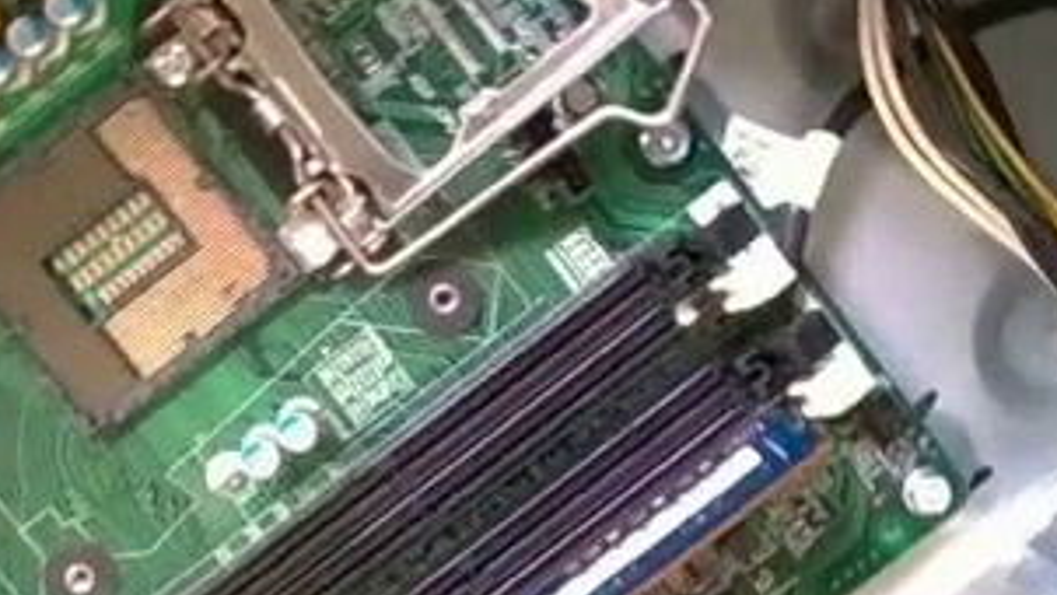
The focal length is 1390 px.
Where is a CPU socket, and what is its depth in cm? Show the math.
Pixel: (124, 246)
Endpoints: (37, 154), (202, 359)
Size in pixels = sqrt((202 - 37)^2 + (359 - 154)^2) = 263 px
True size: about 4.1 cm
Depth = focal length * true size / size in pixels = 1390 * 4.1 / 263 = 21.7 cm
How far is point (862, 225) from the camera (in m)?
0.232
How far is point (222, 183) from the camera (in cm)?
21.7
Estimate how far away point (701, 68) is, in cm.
22.9
